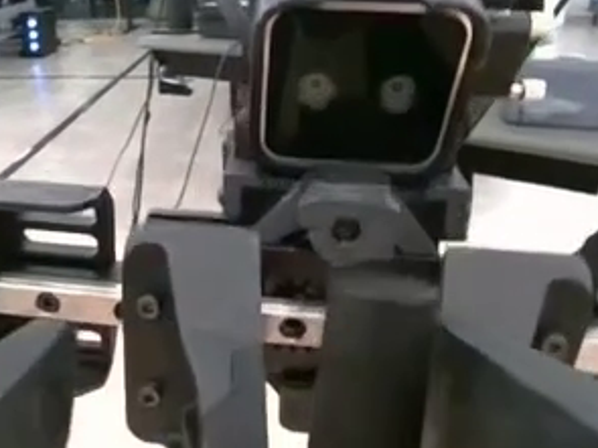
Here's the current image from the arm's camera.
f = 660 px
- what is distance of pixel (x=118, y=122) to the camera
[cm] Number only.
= 406.8
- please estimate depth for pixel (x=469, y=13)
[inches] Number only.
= 5.9
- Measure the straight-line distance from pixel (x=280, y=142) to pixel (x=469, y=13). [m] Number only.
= 0.052
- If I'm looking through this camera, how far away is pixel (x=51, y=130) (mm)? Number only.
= 3944
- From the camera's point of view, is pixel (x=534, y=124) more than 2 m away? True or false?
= false
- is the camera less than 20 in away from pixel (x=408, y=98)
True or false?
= true
